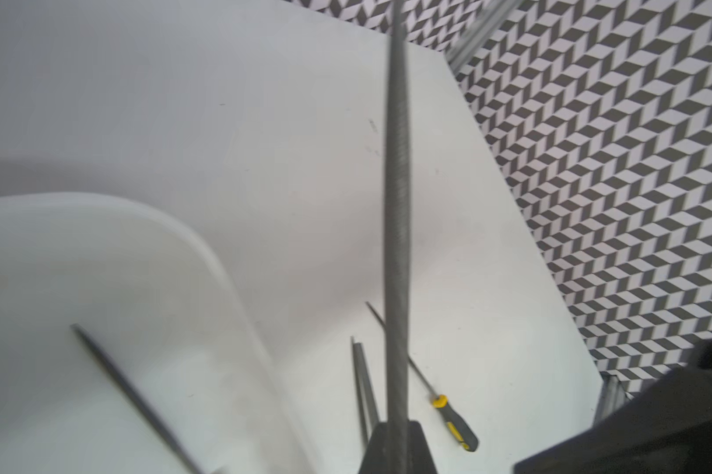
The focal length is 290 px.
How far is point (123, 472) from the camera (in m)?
0.16
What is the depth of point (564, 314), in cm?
62.0
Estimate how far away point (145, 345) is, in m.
0.18
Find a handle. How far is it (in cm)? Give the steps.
Position in the image: (456, 424)
Endpoints: (436, 398), (475, 450)
Span in pixels = sqrt((475 - 436)**2 + (450 - 398)**2) = 65 px
True span ~ 7.0 cm
Depth = focal length * true span / span in pixels = 290 * 7.0 / 65 = 31.2 cm
